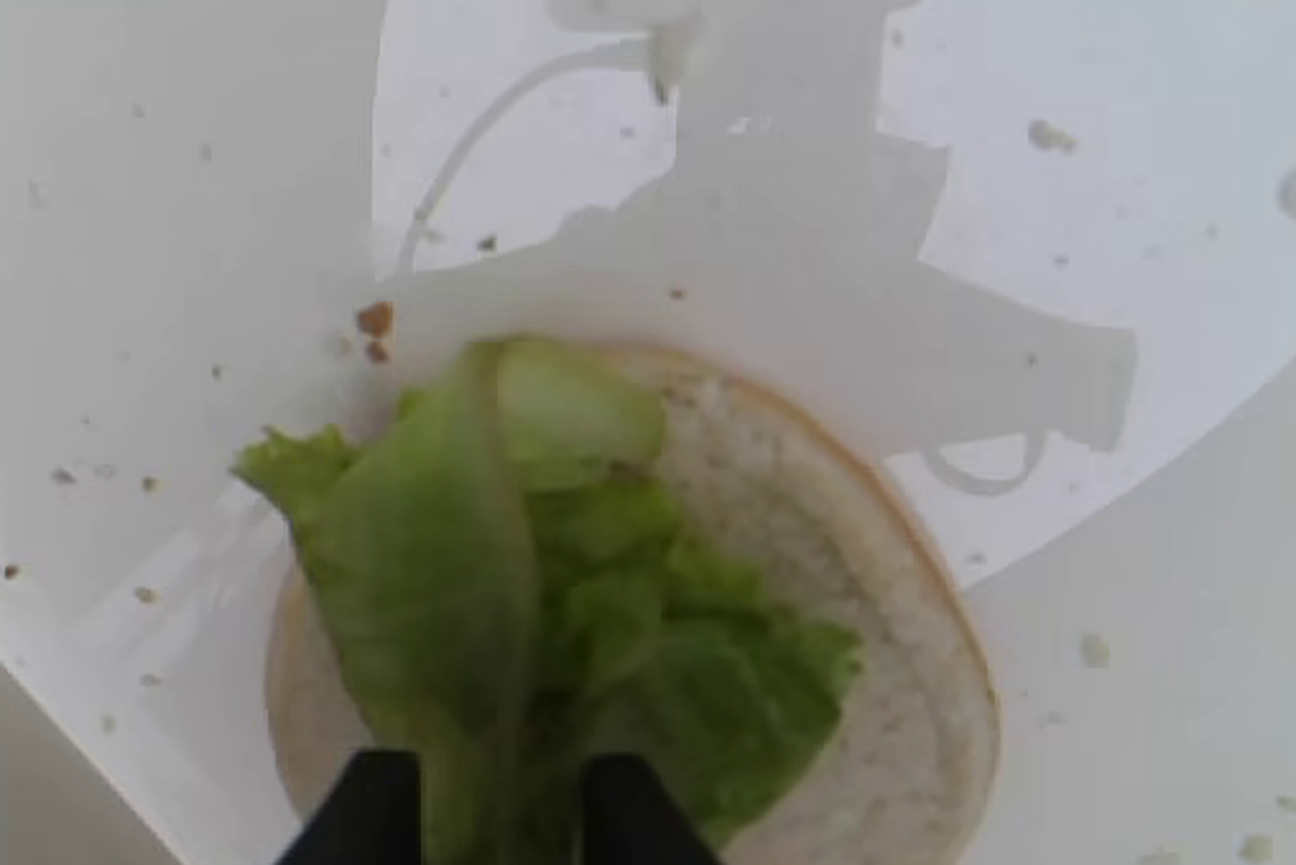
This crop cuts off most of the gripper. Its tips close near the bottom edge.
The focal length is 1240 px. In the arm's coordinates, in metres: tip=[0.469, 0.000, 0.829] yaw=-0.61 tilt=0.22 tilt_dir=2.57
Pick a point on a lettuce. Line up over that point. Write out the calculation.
Lettuce: at (537, 662)
Where the gripper would land: (517, 810)
Error right in the image ≈ 0.000 m
Error up in the image ≈ 0.014 m
Image right, in the arm's axes = (cos(yaw), sin(yaw)) = (cos(-0.61), sin(-0.61)) = (0.820, -0.573)
Image up, in the arm's axes = (-sin(yaw), cos(yaw)) = (0.573, 0.820)
Move = error right · image right + error up · image up = 0.000 · (0.820, -0.573) + 0.014 · (0.573, 0.820) = (0.008, 0.011) m
New position = tip + move = (0.469, 0.000) + (0.008, 0.011) = (0.477, 0.011) m
Distance to move = √(0.008² + 0.011²) = 0.014 m
Already lined up (within 0.02 m)? 0.014 < 0.02, so yes
